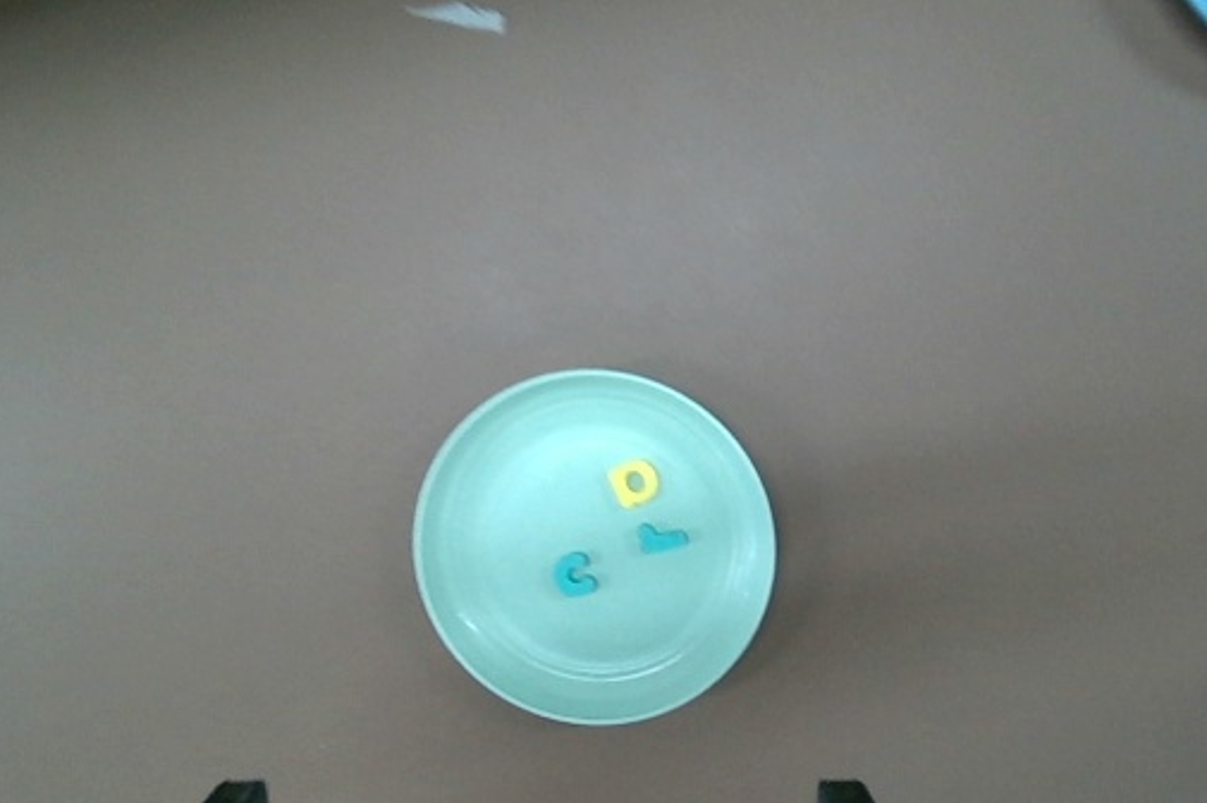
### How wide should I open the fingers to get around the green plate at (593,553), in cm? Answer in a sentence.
The real-world width of the green plate at (593,553) is close to 19.7 centimeters.

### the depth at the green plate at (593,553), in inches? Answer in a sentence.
The distance between the lens and the green plate at (593,553) is 20.7 inches.

